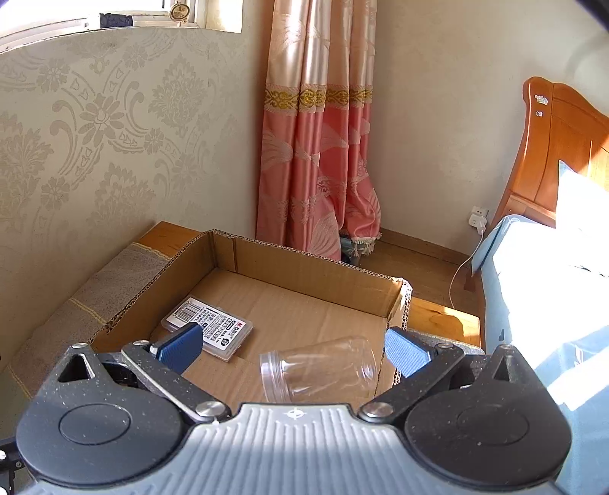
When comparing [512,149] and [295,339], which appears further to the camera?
[512,149]

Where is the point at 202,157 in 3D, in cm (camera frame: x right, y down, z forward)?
(-20.1, -22.4, 56.6)

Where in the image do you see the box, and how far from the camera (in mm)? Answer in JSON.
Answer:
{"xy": [305, 274], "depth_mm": 332}

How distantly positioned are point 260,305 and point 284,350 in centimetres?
6.9

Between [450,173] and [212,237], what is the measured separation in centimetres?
117.4

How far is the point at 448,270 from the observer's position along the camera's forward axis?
1270mm

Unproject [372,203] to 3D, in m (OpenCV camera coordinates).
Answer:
(0.323, -0.241, 1.142)

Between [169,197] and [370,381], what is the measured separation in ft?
1.56

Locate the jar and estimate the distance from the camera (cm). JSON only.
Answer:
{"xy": [320, 371], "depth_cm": 26.5}

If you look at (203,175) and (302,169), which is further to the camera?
(302,169)

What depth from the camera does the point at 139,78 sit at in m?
0.33

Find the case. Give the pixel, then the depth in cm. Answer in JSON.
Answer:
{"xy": [213, 328], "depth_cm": 28.2}

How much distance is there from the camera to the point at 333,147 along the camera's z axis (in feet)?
2.86

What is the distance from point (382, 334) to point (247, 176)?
2.073 feet

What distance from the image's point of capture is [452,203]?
118.6cm

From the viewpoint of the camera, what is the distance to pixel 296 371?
0.865ft

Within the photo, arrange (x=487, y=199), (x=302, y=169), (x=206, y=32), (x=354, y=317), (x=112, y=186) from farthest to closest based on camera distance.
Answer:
(x=487, y=199) > (x=302, y=169) > (x=206, y=32) > (x=112, y=186) > (x=354, y=317)

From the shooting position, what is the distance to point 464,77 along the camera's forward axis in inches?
32.86

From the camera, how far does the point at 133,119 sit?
0.35 m

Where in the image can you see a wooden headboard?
[552,152]

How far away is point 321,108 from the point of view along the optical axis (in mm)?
696

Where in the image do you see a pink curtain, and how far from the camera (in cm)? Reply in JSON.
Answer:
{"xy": [316, 171], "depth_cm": 80.9}
